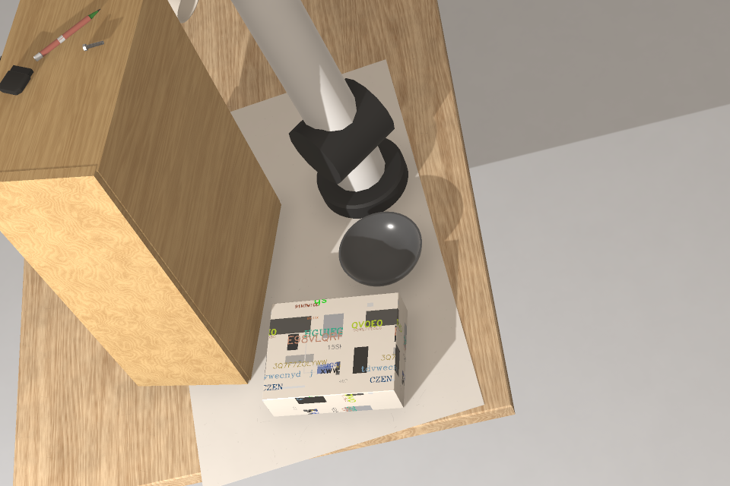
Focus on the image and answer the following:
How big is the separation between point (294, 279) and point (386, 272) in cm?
14.6

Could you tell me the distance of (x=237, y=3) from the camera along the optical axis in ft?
5.84

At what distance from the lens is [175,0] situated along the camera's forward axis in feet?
6.90

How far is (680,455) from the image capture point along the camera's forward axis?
2448mm

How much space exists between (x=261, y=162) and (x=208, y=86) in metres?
0.34

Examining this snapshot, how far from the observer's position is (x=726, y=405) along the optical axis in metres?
2.48

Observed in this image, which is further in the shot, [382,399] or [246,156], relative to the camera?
[246,156]

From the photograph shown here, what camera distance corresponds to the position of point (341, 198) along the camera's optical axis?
2062 millimetres

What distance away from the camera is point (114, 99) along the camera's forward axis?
5.237 ft

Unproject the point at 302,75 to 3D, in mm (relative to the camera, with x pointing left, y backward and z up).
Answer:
(87, -1865, 232)

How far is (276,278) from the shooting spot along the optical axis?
205.6 cm

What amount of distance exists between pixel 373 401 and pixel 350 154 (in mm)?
362

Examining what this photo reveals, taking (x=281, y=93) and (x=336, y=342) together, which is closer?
(x=336, y=342)

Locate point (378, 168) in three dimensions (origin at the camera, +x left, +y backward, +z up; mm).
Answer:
(-20, -2047, 114)

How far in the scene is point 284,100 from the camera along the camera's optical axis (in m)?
2.25

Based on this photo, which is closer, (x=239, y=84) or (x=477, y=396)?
(x=477, y=396)

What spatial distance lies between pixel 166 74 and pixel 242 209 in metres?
0.30
